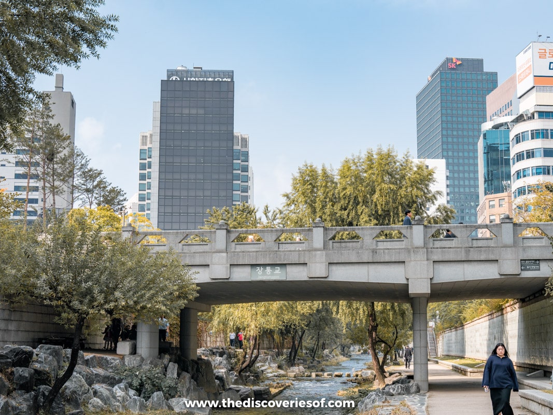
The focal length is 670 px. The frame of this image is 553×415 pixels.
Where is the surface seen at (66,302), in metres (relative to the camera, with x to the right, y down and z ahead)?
(-5.91, 2.66, 18.70)

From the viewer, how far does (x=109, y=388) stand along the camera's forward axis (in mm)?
23096

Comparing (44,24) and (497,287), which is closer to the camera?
(44,24)

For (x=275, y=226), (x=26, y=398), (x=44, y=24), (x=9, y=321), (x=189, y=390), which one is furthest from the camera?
(x=275, y=226)

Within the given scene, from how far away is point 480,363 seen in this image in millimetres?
48095

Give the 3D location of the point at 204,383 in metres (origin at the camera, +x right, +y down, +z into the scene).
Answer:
(-3.60, 8.84, 33.53)

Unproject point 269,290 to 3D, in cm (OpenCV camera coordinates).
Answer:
(-31, 358, 2884)

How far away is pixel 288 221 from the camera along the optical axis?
37072mm

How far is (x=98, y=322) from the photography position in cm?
2975

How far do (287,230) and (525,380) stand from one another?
10.3 metres

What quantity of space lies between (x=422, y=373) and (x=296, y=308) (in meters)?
14.0

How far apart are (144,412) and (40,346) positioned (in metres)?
4.16

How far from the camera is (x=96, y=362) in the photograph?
25.5m

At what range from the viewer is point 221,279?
26.4 metres

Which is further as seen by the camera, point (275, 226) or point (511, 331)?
point (275, 226)

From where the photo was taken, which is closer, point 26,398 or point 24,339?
point 26,398

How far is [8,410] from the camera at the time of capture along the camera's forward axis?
55.8ft

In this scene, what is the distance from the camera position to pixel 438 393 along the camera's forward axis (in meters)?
25.0

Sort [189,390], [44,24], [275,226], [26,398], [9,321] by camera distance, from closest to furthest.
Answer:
[44,24] → [26,398] → [9,321] → [189,390] → [275,226]

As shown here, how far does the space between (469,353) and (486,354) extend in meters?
12.8

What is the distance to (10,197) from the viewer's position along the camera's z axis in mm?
40425

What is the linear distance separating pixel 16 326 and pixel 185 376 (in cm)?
803

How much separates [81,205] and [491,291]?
189ft
